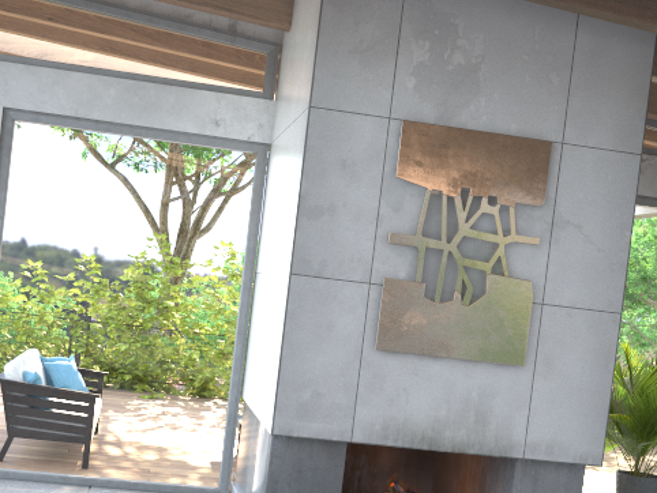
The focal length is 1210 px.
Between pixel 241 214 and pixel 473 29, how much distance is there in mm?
2653

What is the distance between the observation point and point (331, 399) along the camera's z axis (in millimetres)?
7033

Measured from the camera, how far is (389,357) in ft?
23.3

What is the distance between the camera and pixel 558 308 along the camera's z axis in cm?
725

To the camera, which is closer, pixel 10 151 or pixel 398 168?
pixel 398 168

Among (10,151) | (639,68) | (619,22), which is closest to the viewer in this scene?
(619,22)

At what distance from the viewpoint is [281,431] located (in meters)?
6.98

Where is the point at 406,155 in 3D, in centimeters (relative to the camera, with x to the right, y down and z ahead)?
(46, -52, 709)

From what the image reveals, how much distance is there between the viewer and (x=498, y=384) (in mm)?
7186

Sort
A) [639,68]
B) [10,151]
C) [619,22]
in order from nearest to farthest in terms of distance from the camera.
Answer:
[619,22]
[639,68]
[10,151]

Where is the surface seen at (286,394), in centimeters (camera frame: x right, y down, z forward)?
(-24, 86, 699)

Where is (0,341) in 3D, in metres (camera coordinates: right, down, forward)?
(-2.39, 0.69, 8.84)

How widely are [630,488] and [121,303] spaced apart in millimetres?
3926

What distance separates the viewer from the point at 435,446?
7.12 meters

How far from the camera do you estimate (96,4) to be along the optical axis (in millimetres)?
8952

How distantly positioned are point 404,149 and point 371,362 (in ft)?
4.14

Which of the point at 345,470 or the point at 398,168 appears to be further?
the point at 345,470

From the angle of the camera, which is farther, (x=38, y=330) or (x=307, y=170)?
(x=38, y=330)

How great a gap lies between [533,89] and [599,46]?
481mm

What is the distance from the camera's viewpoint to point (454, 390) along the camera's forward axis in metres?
7.14

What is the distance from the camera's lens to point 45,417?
887cm

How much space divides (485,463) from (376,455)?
4.68ft

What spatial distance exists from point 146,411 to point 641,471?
12.1ft
